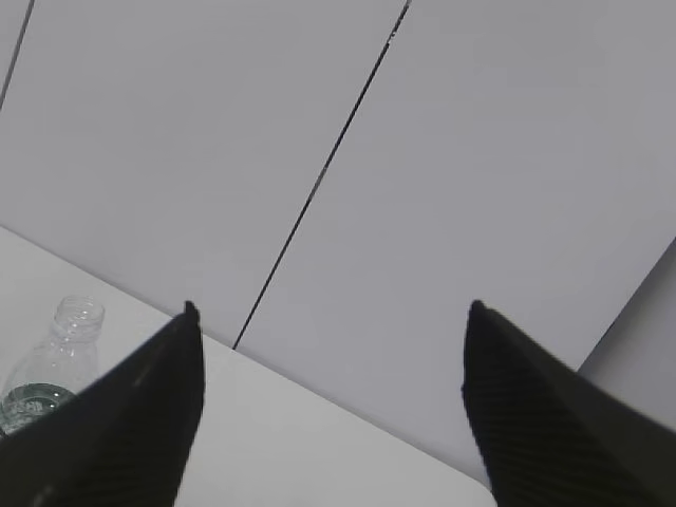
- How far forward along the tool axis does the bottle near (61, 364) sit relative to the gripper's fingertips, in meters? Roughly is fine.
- 0.19 m
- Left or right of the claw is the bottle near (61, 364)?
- left
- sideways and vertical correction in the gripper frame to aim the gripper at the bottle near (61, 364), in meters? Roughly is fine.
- left 0.18 m, then down 0.16 m
